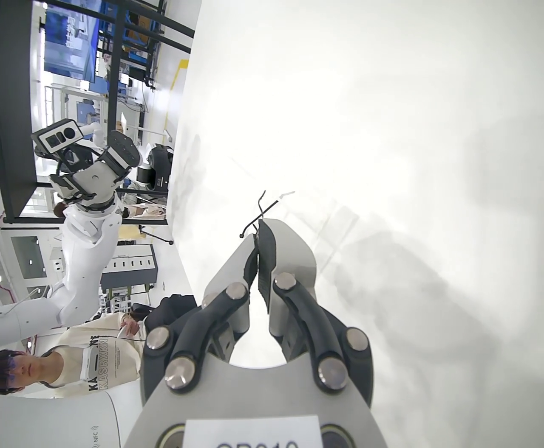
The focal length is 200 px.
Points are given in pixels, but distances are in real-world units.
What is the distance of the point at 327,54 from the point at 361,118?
7.0 centimetres

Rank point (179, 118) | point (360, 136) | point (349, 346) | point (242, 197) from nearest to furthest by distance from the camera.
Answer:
1. point (349, 346)
2. point (360, 136)
3. point (242, 197)
4. point (179, 118)

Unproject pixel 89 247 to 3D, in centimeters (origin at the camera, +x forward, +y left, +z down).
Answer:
(43.7, 39.8, 4.7)

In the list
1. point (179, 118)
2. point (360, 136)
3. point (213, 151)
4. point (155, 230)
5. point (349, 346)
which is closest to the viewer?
point (349, 346)

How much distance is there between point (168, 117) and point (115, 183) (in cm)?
297.5

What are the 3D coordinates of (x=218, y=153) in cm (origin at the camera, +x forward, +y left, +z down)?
(30.5, 7.6, -10.8)

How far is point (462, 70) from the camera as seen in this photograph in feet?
0.29

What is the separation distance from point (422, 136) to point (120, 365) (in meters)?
1.34

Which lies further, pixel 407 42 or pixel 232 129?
pixel 232 129

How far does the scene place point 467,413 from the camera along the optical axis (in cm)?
8.8

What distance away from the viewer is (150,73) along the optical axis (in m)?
3.48

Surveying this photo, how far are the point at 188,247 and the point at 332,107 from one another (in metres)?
0.36

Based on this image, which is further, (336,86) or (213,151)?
(213,151)

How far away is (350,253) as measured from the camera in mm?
142

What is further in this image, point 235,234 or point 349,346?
point 235,234

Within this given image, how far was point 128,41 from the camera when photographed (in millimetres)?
3008

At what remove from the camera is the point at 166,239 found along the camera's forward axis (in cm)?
273.0

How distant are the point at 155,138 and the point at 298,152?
12.020 ft

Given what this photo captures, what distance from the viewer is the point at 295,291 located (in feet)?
0.25

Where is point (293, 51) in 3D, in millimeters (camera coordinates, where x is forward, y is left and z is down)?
(183, -23, -166)

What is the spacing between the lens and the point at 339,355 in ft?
0.20

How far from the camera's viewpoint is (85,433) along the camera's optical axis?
0.32m

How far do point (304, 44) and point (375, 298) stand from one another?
0.714 feet
